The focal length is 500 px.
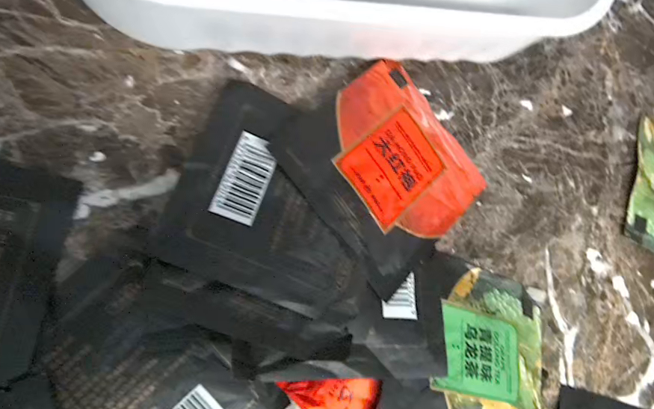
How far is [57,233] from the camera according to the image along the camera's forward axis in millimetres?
199

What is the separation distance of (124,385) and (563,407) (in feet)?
0.67

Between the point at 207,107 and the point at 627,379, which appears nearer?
the point at 207,107

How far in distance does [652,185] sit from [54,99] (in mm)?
311

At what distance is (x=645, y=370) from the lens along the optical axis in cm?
26.7

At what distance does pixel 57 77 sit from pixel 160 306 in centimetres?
9.2

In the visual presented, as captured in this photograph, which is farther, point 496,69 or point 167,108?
point 496,69

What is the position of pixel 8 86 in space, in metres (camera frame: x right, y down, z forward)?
(-0.113, -0.041, 0.204)

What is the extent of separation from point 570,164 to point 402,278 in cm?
13.1

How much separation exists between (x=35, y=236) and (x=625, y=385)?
0.29 metres

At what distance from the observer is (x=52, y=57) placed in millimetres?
209

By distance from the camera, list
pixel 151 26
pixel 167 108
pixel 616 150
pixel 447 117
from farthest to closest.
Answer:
pixel 616 150
pixel 447 117
pixel 167 108
pixel 151 26

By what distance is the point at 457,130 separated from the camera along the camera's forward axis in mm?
254

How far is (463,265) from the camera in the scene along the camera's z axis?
0.24 m

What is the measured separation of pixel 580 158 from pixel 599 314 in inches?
3.32

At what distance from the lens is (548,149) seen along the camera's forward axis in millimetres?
269

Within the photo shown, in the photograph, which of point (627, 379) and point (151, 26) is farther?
point (627, 379)

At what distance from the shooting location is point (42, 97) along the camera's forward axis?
207mm

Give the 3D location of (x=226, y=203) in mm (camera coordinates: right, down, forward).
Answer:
(-36, -1, 199)

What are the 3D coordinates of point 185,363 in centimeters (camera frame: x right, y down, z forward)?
(-5.1, 5.6, 20.3)

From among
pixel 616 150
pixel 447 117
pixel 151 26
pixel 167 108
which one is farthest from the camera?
pixel 616 150

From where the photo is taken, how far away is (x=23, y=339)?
0.621ft

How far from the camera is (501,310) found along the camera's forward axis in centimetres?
23.9
